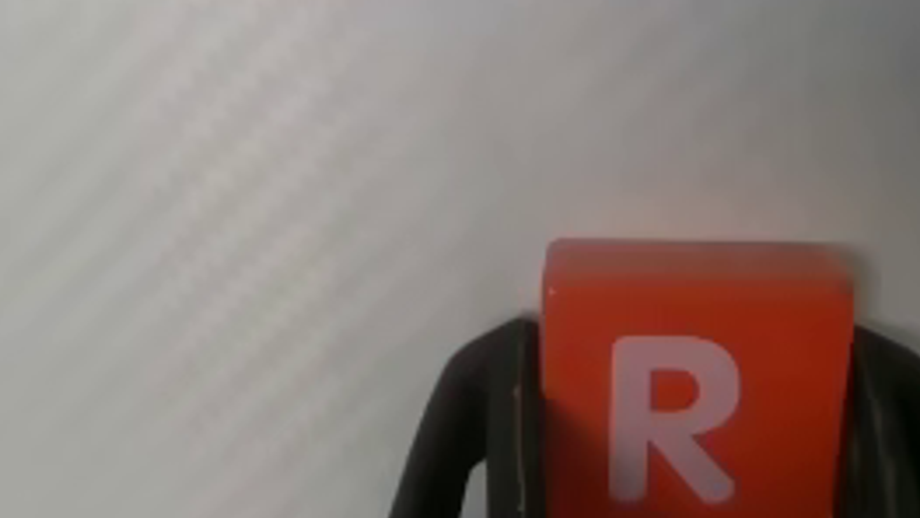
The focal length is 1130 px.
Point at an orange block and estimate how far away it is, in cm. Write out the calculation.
Location: (690, 327)
Edges: (543, 395), (844, 395)
Apparent size = 844 - 543 = 301 px
Real size ≈ 2.9 cm
Depth = focal length · real size / apparent size = 1130 · 2.9 / 301 = 10.9 cm
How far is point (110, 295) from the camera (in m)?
0.120
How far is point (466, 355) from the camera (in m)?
0.118
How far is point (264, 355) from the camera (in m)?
0.123
